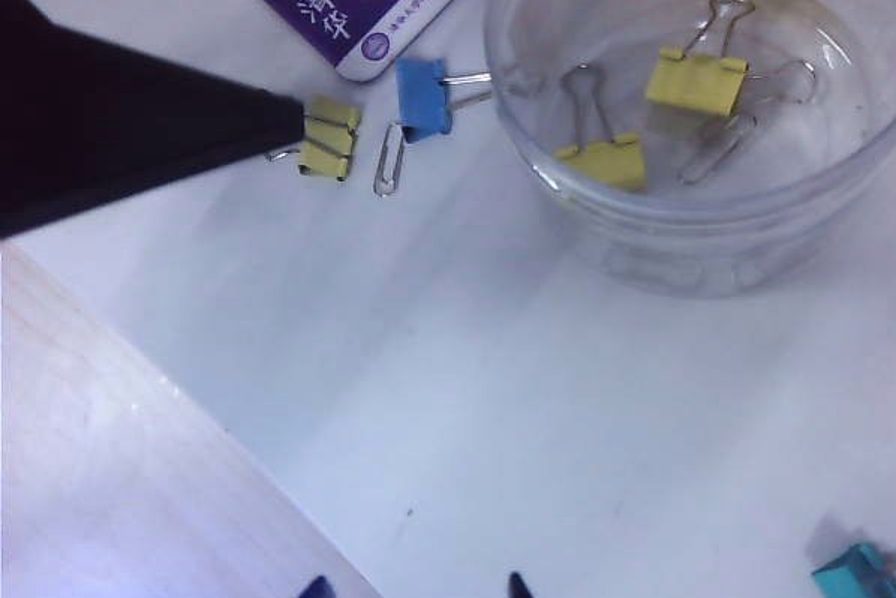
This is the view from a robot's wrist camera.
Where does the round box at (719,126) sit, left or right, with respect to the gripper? Pretty sure it's right.
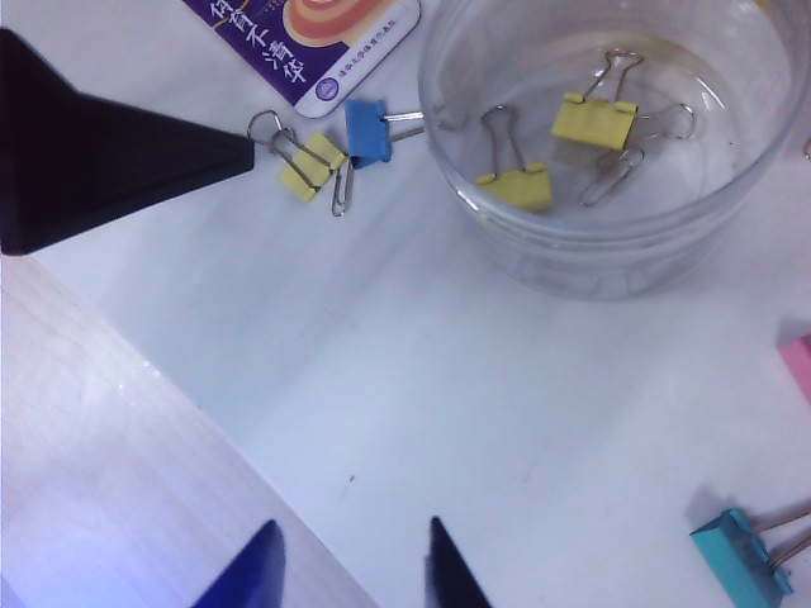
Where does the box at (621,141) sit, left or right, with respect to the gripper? Pretty sure it's right.
